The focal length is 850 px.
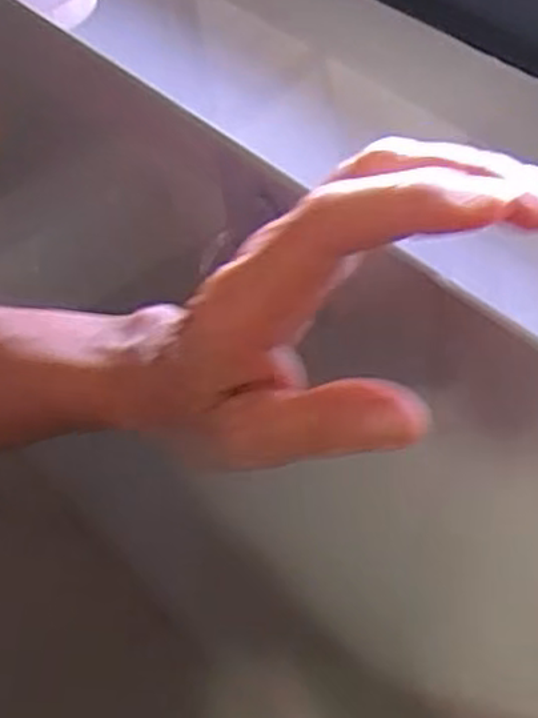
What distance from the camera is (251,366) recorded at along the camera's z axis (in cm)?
23.9

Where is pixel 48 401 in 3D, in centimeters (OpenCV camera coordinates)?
(-7.4, 1.5, 30.7)

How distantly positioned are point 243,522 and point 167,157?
4.120 feet

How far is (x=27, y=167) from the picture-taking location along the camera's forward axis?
6.095 feet

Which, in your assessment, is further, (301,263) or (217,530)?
(217,530)

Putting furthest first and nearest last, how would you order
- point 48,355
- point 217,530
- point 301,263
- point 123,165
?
point 123,165
point 217,530
point 48,355
point 301,263

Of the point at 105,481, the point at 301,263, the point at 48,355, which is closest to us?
the point at 301,263

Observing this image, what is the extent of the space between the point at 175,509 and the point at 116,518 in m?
0.108

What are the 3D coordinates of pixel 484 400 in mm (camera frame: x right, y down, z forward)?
(83, 16, 319)

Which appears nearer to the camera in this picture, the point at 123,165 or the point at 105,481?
the point at 105,481

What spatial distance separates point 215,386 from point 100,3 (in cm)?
47.6

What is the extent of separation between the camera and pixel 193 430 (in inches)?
10.22

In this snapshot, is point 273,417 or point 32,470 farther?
point 32,470

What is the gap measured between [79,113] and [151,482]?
30.85 inches

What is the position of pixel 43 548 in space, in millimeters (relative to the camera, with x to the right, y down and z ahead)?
(-377, 325, 1502)

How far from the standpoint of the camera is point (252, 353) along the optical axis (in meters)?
0.237

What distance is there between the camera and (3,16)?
1659mm

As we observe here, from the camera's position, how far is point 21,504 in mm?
1530

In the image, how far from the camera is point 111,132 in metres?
1.785

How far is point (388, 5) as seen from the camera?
16.54 inches

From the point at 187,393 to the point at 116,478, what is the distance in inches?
50.67

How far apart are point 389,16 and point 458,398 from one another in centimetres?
20.7

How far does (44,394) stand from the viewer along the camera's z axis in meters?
0.307
